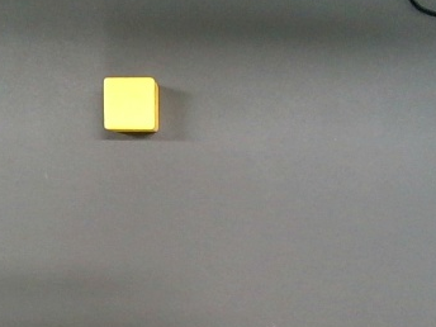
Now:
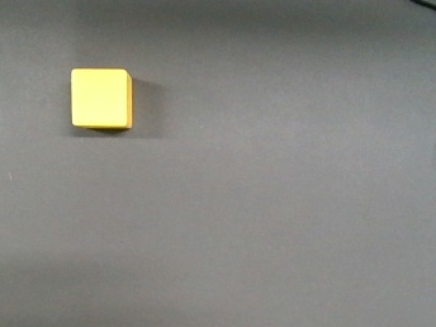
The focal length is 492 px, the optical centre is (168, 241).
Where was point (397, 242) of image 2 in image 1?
[407, 237]
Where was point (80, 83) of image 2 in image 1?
[111, 90]
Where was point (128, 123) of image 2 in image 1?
[155, 127]
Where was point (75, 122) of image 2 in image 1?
[106, 126]
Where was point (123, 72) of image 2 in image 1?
[151, 80]
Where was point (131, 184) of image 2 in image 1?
[157, 183]
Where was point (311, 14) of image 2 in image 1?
[324, 24]
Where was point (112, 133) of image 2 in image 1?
[140, 136]
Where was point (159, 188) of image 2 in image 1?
[183, 186]
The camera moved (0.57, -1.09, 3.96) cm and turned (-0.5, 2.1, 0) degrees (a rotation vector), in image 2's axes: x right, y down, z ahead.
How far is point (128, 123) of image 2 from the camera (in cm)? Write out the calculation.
Match in image 1: (155, 127)
Lens distortion: small
Without the rotation = (155, 127) rotated by (0.5, -2.1, 0) degrees = (137, 122)
Shift in x = 137 - 128 = 9 px, too small to triangulate
Depth by eye ≈ 45.7 cm
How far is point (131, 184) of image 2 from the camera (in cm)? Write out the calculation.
Match in image 1: (157, 183)
Lens distortion: small
Without the rotation = (157, 183) rotated by (0.5, -2.1, 0) degrees = (139, 179)
Shift in x = 139 - 131 = 8 px, too small to triangulate
Depth by eye ≈ 50.4 cm
